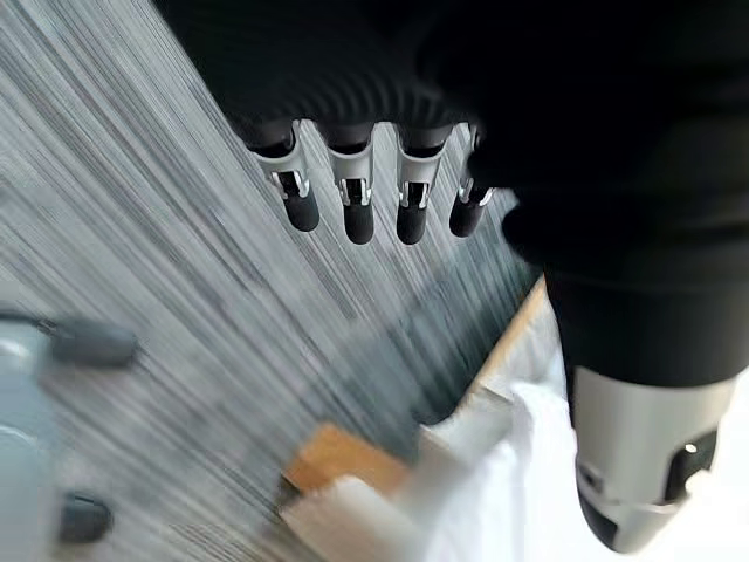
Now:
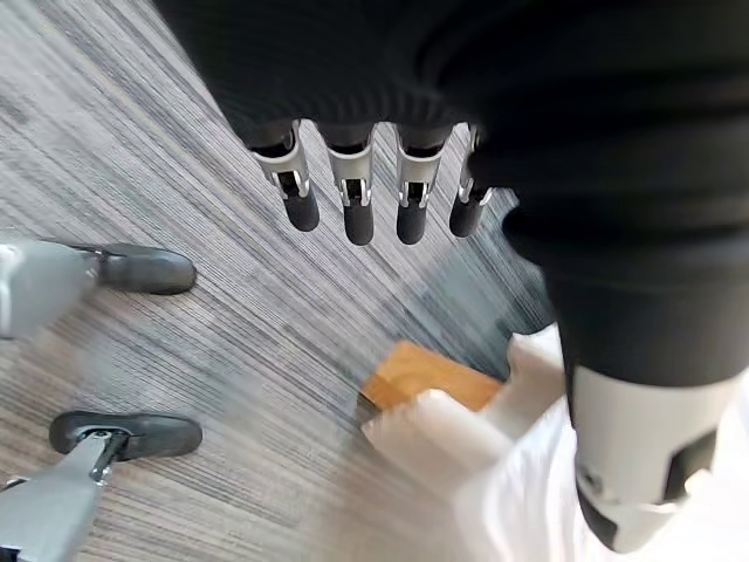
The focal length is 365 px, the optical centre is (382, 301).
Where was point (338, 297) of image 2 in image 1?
[273, 379]
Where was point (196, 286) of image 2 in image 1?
[135, 362]
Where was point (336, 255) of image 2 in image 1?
[274, 339]
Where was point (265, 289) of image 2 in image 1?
[203, 369]
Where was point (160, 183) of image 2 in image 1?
[121, 266]
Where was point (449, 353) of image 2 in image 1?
[369, 436]
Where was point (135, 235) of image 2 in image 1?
[85, 312]
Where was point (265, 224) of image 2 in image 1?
[212, 306]
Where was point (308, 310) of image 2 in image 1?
[242, 390]
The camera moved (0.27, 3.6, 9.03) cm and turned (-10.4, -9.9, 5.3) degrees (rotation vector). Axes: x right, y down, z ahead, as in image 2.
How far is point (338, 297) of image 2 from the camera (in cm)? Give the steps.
Match in image 1: (273, 379)
Lens distortion: small
With the camera's turn undone = (273, 379) rotated by (10.4, 9.9, -5.3) degrees = (345, 316)
Disparity in y = 316 - 297 = 19 px
Pixels from centre = 316 - 301 = 15 px
Depth = (focal length × move down - pixels from centre × move ahead) / disparity = (365 × 3.6 - 15 × 9.03) / 19 = (1314 - 135.45) / 19 = 1178.55 / 19 = 62.0 cm
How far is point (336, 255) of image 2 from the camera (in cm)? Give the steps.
Match in image 1: (274, 339)
Lens distortion: small
With the camera's turn undone = (274, 339) rotated by (10.4, 9.9, -5.3) degrees = (341, 279)
Disparity in y = 279 - 255 = 24 px
Pixels from centre = 279 - 301 = -22 px
Depth = (focal length × move down - pixels from centre × move ahead) / disparity = (365 × 3.6 - (-22) × 9.03) / 24 = (1314 - (-198.66)) / 24 = 1512.66 / 24 = 63.0 cm
